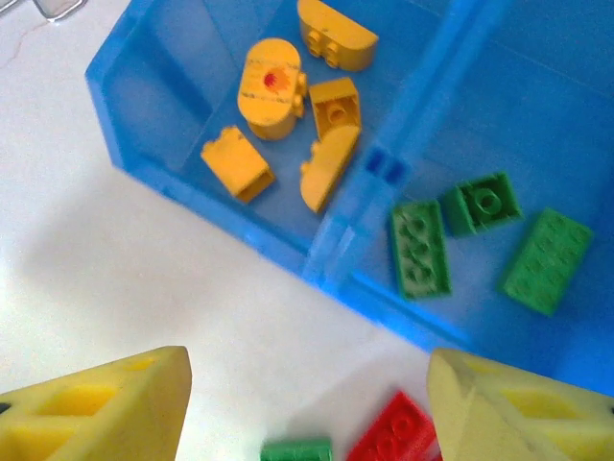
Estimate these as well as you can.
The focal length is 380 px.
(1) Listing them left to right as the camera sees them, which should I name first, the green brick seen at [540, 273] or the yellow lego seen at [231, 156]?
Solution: The yellow lego
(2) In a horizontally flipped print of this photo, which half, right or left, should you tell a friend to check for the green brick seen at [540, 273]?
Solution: Left
